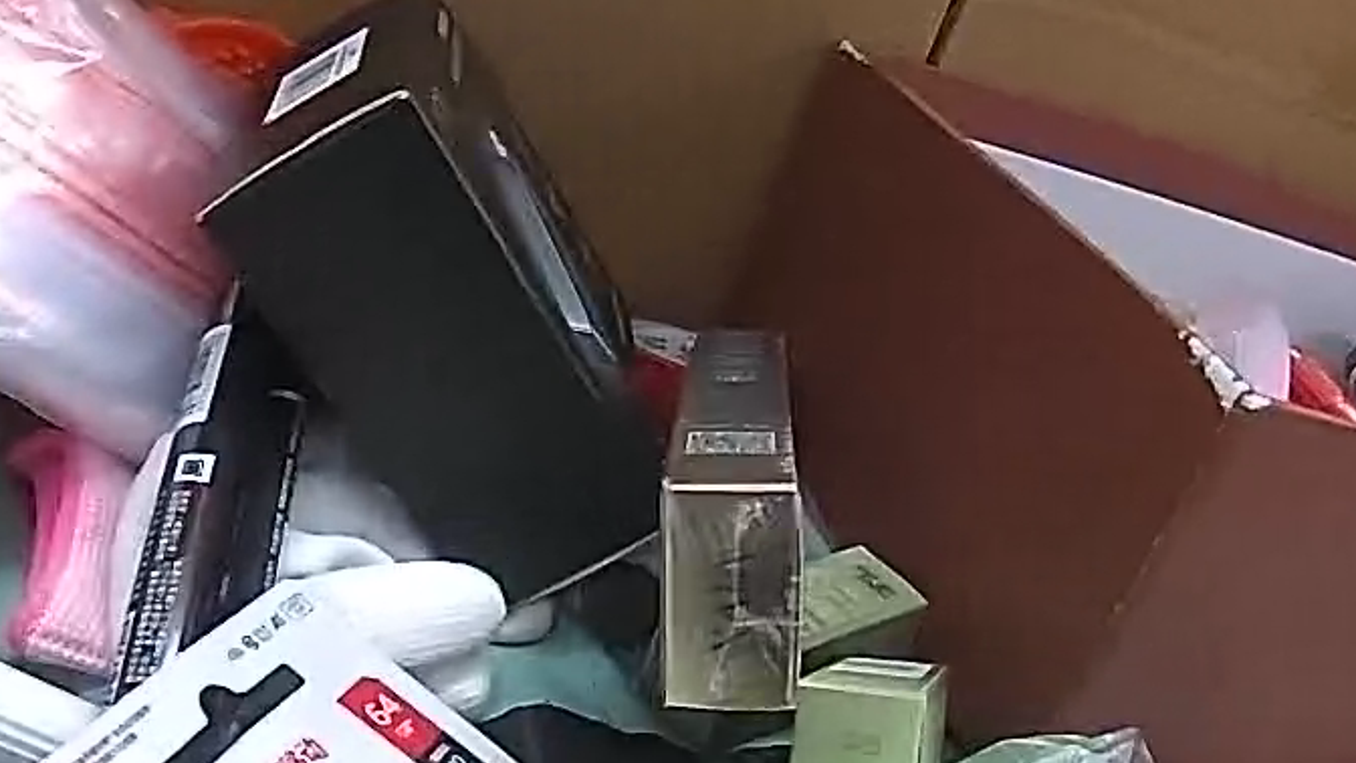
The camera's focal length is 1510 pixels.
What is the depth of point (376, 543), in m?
0.271
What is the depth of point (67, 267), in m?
0.244
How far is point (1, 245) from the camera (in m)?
0.231
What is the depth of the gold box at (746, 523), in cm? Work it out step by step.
Physical size ≈ 2.2 cm
Endpoints: (660, 523), (804, 523)
Apparent size = 804 − 660 = 144 px
Distance from the camera = focal length × physical size / apparent size = 1510 × 2.2 / 144 = 23.1 cm
